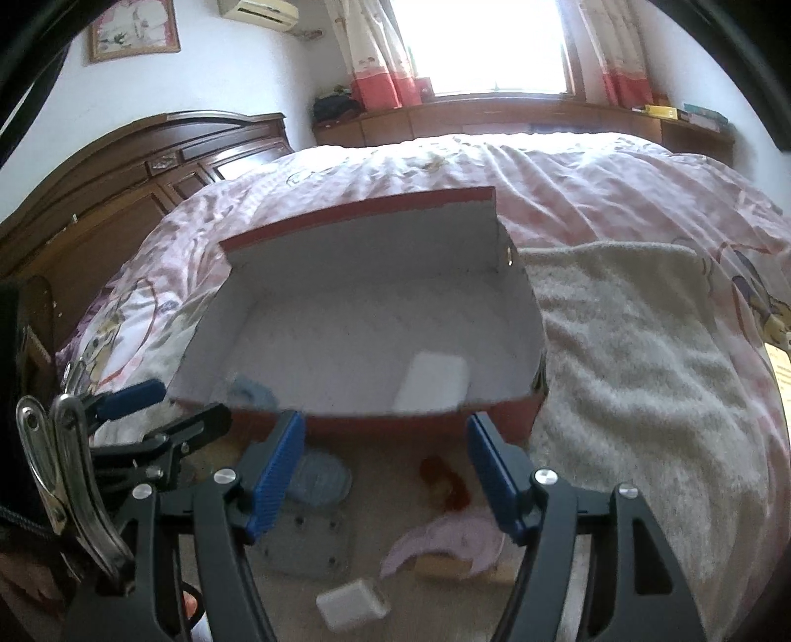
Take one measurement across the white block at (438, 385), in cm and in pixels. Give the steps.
True size ≈ 4.2 cm
Endpoints: (403, 381), (468, 389)
Apparent size = √((468 - 403)² + (389 - 381)²) = 65 px
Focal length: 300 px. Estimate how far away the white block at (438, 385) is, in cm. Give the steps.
Distance from the camera = focal length · true size / apparent size = 300 · 4.2 / 65 = 19.4 cm
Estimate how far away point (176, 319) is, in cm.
39.1
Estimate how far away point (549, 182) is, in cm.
33.3
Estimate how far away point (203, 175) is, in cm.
101.3
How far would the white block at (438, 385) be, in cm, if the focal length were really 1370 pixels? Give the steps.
Distance from the camera = focal length · true size / apparent size = 1370 · 4.2 / 65 = 88.5 cm
